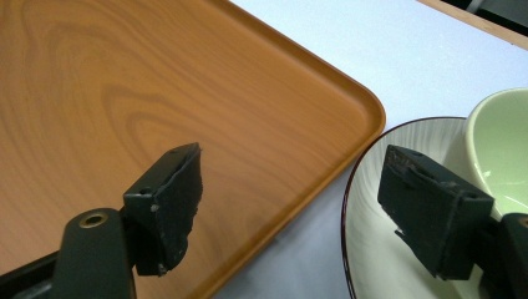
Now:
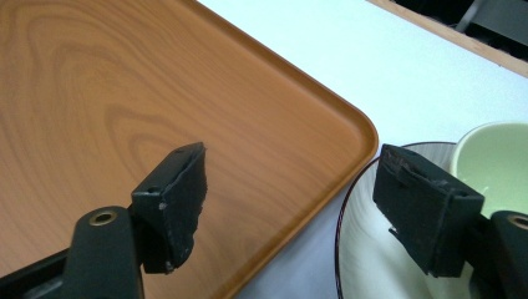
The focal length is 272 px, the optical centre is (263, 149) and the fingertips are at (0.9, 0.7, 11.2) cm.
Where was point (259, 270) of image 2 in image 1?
[262, 247]
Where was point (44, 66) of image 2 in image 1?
[39, 46]
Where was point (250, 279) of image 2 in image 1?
[253, 256]
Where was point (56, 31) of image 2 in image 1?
[51, 12]
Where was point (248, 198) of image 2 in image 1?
[250, 176]
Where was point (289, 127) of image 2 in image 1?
[292, 106]
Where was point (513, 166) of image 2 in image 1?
out of view
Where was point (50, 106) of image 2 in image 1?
[45, 86]
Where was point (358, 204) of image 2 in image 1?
[365, 183]
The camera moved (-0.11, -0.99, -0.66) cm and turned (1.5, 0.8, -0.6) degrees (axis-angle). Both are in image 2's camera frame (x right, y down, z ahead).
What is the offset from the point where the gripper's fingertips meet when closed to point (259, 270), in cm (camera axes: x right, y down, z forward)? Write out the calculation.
Same point in image 1: (262, 247)
Lens distortion: small
Corrected for the turn = (262, 247) rotated by (-1.5, -0.8, 0.6) degrees = (257, 255)
Disparity in y = 255 − 270 = -15 px
Pixels from centre = 255 − 149 = 106 px
Depth = (focal length × move down − pixels from centre × move ahead) ÷ disparity = (272 × (-0.99) − 106 × (-0.66)) ÷ (-15) = (-269.28 − (-69.96)) ÷ (-15) = -199.32 ÷ (-15) = 13.3 cm
Right of the camera = (x − centre x) × depth ÷ focal length = (259 − 263) × 13.3 ÷ 272 = -0.2 cm
Down from the camera = (y − centre y) × depth ÷ focal length = (270 − 149) × 13.3 ÷ 272 = 5.9 cm
From the fingertips = (right, down, depth) − fingertips = (-0.2, 5.9, 13.3) − (0.9, 0.7, 11.2) = (-1.1, 5.2, 2.1) cm
Between the fingers? no
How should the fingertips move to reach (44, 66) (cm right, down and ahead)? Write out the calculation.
Same point in image 1: (39, 46)
Lens distortion: small
Corrected for the turn = (39, 46) rotated by (-1.5, -0.8, 0.6) degrees = (36, 51)
Disparity in y = 51 − 66 = -15 px
Pixels from centre = 51 − 149 = -98 px
Depth = (focal length × move down − pixels from centre × move ahead) ÷ disparity = (272 × (-0.99) − (-98) × (-0.66)) ÷ (-15) = (-269.28 − 64.68) ÷ (-15) = -333.96 ÷ (-15) = 22.3 cm
Right of the camera ≈ -18.2 cm
Down from the camera ≈ -6.9 cm
From the fingertips = (right, down, depth) − fingertips = (-18.2, -6.9, 22.3) − (0.9, 0.7, 11.2) = (-19.1, -7.6, 11.1) cm
Between the fingers? no
